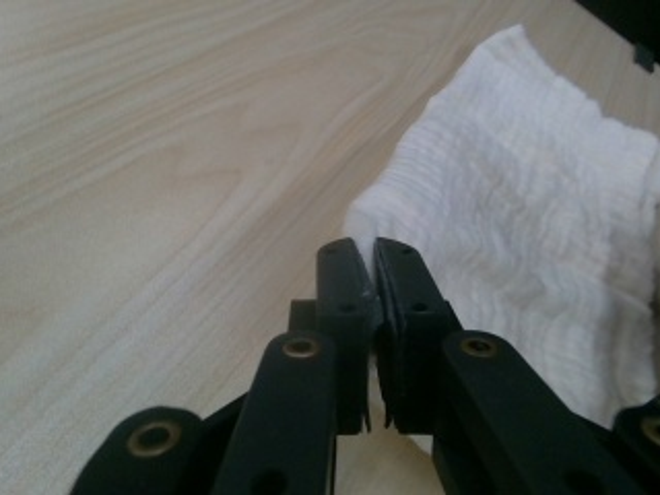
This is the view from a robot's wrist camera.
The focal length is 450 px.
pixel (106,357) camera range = 12 cm.
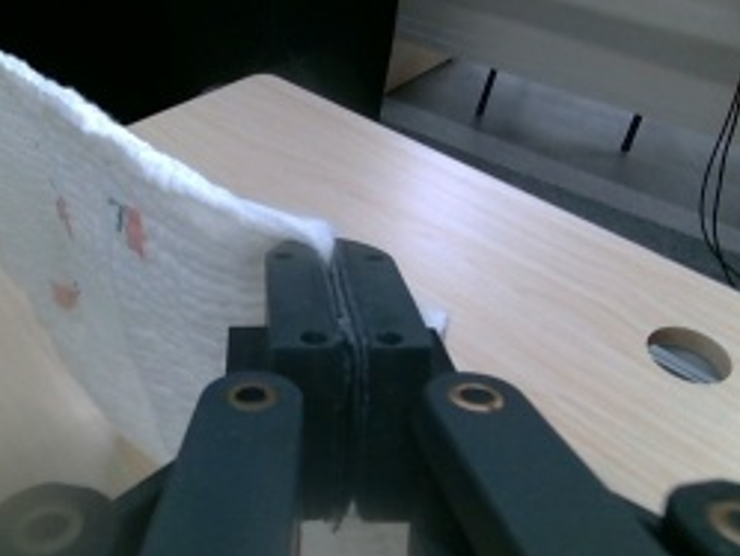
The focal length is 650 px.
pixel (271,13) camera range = 120 cm.
